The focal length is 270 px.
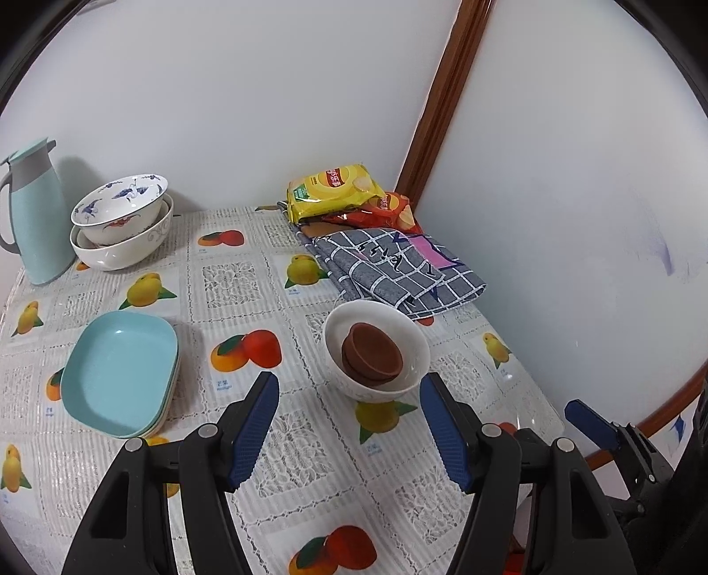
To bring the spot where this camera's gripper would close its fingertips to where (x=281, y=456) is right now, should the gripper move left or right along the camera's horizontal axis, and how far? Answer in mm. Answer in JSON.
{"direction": "left", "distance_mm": 65}

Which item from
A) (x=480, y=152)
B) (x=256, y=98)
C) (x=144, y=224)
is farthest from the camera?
(x=480, y=152)

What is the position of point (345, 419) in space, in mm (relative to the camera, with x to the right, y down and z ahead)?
(-4, 119, 275)

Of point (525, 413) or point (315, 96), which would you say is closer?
point (525, 413)

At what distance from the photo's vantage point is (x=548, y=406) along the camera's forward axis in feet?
1.172

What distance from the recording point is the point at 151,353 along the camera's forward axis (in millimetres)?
237

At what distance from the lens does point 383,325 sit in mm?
332

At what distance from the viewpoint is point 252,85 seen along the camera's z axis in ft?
1.162

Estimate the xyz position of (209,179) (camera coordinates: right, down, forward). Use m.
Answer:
(-0.279, -0.258, 0.451)

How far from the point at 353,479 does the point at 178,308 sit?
11.49 inches

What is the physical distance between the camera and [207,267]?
0.368 metres

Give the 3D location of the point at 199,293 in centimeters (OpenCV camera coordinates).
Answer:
(-20.4, -2.0, 33.2)

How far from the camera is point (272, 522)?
179 millimetres

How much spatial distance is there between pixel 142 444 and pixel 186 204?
21.45 inches

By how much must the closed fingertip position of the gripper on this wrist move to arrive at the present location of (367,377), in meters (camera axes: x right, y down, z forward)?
(0.019, 0.036, 0.140)

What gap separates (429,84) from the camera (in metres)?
0.495

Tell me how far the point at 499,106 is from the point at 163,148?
2.314 feet

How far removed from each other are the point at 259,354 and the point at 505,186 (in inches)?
22.83

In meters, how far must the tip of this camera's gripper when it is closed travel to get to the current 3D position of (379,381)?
0.152

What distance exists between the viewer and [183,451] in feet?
0.198

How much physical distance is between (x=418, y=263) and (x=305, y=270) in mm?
197

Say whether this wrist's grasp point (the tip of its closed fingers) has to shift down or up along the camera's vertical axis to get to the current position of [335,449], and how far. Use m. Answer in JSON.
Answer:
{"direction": "down", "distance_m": 0.107}

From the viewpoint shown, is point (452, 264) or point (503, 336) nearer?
point (452, 264)

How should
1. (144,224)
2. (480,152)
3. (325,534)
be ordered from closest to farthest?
(325,534) < (144,224) < (480,152)

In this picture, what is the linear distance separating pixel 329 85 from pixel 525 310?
638 mm

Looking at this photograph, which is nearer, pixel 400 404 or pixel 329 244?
pixel 400 404

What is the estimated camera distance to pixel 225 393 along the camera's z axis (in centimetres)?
25.5
